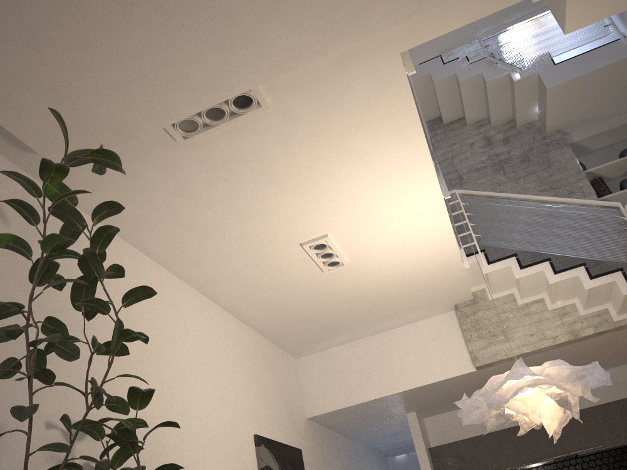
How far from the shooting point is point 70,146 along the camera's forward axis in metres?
3.37

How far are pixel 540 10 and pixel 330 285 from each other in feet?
15.0

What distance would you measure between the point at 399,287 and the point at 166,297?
8.65 feet

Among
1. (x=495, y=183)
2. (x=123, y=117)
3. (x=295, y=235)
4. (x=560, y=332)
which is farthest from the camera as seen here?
(x=495, y=183)

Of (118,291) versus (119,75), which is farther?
(118,291)

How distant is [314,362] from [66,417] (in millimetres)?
5163

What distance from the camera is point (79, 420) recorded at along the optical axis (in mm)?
3086

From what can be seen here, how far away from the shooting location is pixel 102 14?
2.72 meters

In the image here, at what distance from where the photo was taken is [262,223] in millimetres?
4640

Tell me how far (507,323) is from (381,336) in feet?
5.22

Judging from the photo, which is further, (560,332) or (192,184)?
(560,332)

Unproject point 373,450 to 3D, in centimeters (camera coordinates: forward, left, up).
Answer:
(984, -109, -391)

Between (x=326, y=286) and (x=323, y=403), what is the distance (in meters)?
2.06

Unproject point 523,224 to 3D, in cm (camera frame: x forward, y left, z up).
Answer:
(612, -231, 11)

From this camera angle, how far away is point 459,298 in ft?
22.2

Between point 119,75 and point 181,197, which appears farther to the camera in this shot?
point 181,197

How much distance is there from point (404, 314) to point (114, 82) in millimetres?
4778

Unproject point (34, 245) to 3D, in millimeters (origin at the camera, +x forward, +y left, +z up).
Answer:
(3476, 1752, -68)

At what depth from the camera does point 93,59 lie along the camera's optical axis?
291 centimetres

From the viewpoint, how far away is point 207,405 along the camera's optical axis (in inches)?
189

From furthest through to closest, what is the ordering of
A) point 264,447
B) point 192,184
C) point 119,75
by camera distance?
point 264,447 > point 192,184 > point 119,75

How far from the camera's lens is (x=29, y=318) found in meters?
2.21

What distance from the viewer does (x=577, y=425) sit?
24.0 feet
